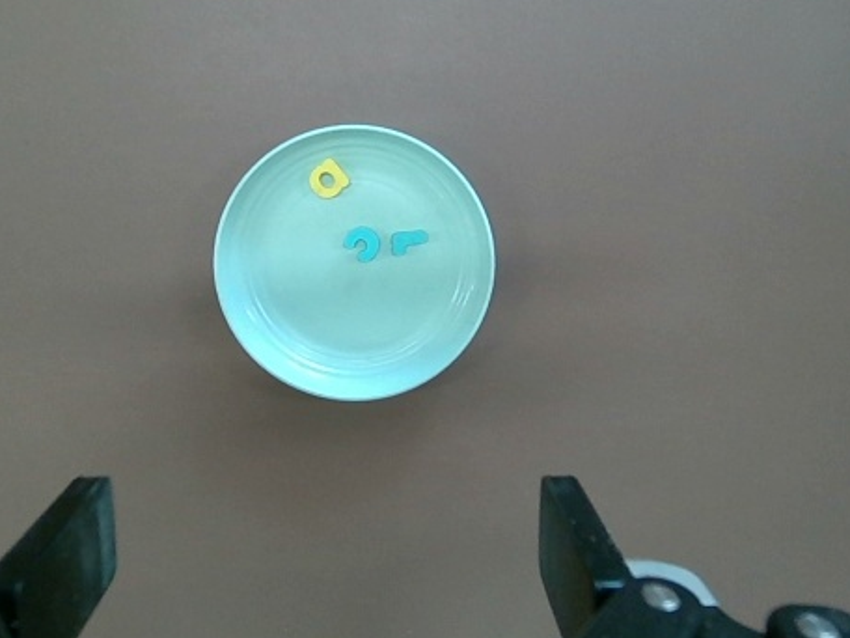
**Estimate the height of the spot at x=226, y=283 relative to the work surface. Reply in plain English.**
Its height is 0.9 inches.

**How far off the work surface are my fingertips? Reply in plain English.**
The drop is 14.5 inches.

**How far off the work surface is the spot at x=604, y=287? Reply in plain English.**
It's 0.0 inches up.

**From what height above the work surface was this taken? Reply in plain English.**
It's 20.7 inches up.

